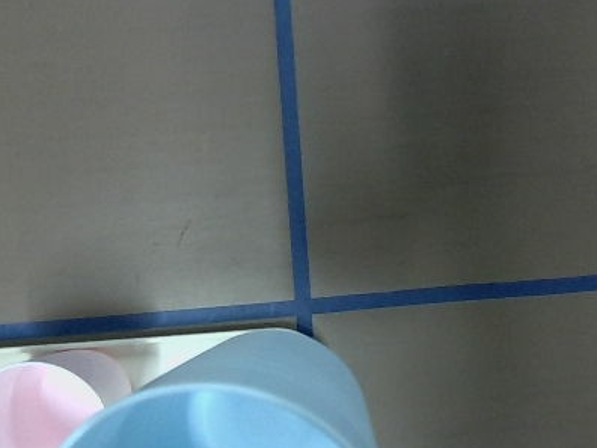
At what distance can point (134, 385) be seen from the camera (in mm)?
432

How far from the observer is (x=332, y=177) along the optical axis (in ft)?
1.415

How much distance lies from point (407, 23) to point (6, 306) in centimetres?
29.8

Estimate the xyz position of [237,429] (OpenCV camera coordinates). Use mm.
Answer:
(-19, 65, 218)

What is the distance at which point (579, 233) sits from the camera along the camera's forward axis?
0.429 metres

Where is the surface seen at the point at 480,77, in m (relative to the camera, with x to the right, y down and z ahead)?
(0.111, -0.089, 0.429)

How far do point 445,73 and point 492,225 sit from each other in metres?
0.097

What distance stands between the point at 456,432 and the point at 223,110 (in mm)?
247

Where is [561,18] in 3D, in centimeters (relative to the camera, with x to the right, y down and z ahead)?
(16.0, -12.4, 42.7)

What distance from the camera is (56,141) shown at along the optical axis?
1.421 feet

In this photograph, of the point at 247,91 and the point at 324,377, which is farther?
the point at 247,91

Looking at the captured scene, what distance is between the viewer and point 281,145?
43.1cm

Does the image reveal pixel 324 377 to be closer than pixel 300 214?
Yes

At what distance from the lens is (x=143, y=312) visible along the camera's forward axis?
0.434m

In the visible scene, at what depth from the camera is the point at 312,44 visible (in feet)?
1.411

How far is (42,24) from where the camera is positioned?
432 millimetres

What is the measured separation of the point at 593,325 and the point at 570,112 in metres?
0.134

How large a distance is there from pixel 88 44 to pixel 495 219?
26.7 cm

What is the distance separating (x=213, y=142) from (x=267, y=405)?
0.244m

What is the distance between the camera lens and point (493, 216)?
16.93 inches
